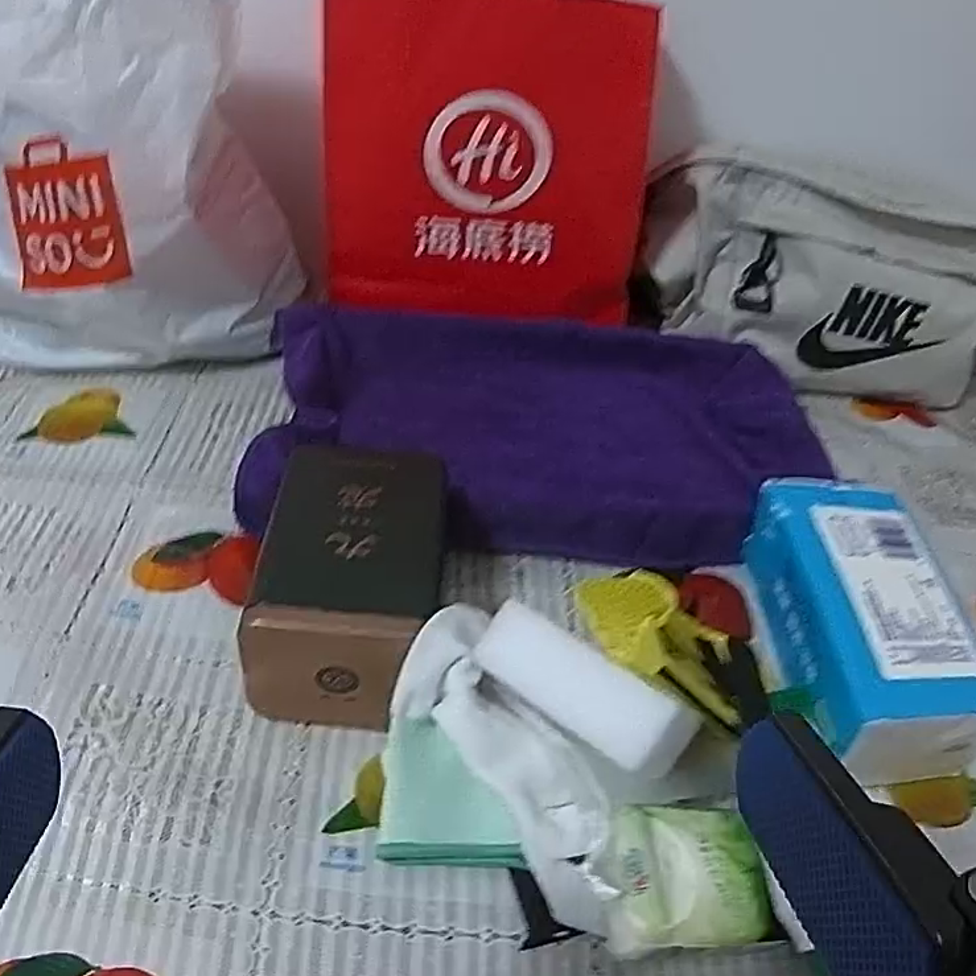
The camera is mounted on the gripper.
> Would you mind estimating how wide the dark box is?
7.6 centimetres
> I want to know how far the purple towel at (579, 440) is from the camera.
51.8 centimetres
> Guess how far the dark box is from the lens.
34.0 centimetres
